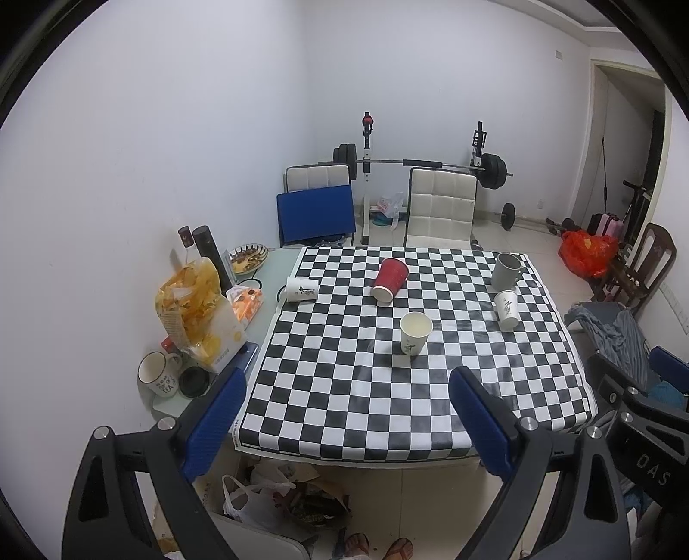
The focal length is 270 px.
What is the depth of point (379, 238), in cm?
233.2
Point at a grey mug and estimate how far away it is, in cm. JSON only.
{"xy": [506, 272], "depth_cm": 69.7}
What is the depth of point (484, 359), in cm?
58.1
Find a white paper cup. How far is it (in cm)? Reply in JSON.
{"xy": [414, 333], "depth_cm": 56.1}
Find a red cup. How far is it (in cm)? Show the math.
Position in the image: (390, 276)
Edges: (380, 305), (398, 259)
Span in pixels = sqrt((398 - 380)^2 + (305 - 259)^2) = 49 px
Actual span: about 14.0 cm
Depth = focal length * actual span / span in pixels = 270 * 14.0 / 49 = 77.1 cm
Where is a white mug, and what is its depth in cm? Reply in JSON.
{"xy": [157, 379], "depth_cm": 47.3}
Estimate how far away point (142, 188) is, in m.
0.47
